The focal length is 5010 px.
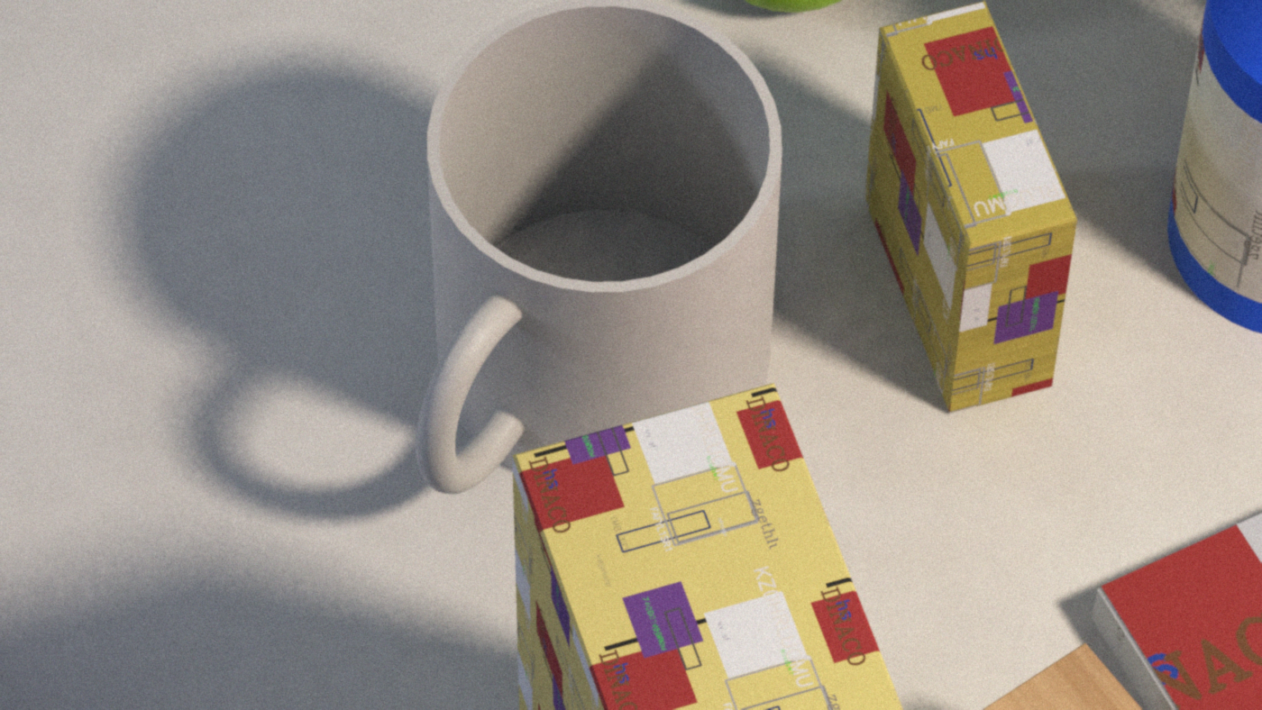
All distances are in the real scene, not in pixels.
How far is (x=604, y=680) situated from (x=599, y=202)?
281 millimetres

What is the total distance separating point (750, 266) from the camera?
1266 mm

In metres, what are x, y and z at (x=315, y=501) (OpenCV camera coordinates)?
(-0.083, 0.039, 1.324)

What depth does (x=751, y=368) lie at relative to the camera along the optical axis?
131.5 cm

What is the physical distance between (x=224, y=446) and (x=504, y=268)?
12.5 cm

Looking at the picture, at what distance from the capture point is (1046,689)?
1.228 m

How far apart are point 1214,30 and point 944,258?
92 mm

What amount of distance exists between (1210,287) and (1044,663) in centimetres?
12.0

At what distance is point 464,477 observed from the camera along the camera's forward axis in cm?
128.5

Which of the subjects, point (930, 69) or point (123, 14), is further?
point (123, 14)

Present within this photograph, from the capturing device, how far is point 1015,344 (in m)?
1.317

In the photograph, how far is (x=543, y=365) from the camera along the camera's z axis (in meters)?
1.275

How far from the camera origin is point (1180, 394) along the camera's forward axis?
1.342m

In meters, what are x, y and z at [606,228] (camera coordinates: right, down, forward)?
(-0.007, -0.034, 1.364)

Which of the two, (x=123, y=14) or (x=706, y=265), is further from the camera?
(x=123, y=14)

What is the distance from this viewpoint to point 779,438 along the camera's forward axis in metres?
1.139
